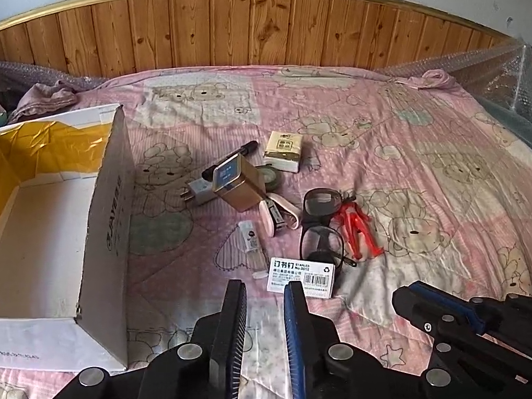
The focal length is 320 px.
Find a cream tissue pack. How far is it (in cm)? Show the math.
Pixel: (283, 151)
Opposite edges: (264, 149), (301, 154)
Apparent size = √((301 − 264)² + (154 − 149)²) = 37 px
Physical size ≈ 5.7 cm
Depth = focal length × physical size / apparent size = 320 × 5.7 / 37 = 49.3 cm
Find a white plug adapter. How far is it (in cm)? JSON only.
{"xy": [196, 195], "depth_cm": 42.3}
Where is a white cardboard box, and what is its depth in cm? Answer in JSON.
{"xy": [18, 238], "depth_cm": 35.9}
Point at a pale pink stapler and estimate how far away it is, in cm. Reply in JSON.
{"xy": [277, 216], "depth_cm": 40.4}
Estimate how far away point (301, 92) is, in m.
0.679
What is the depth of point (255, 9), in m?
0.629
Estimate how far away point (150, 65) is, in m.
0.686
